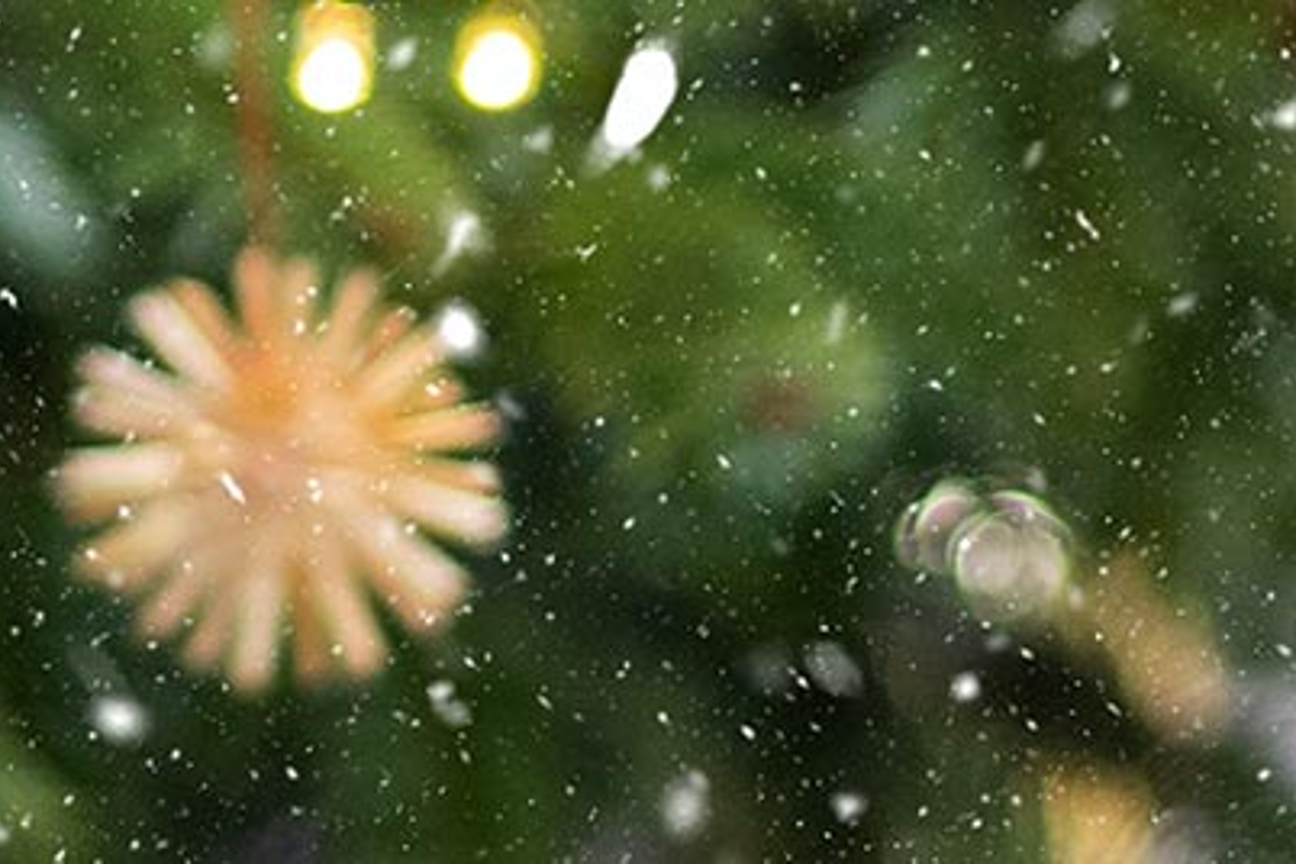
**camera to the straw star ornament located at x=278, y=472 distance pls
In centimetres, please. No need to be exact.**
105 centimetres

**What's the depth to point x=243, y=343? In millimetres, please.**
1045 millimetres

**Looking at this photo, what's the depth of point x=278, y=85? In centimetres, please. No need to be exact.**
104 centimetres

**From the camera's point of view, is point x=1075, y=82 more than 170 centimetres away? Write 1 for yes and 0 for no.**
0

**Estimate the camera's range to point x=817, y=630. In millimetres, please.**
1368 millimetres

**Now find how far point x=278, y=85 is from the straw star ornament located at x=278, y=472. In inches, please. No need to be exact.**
2 inches

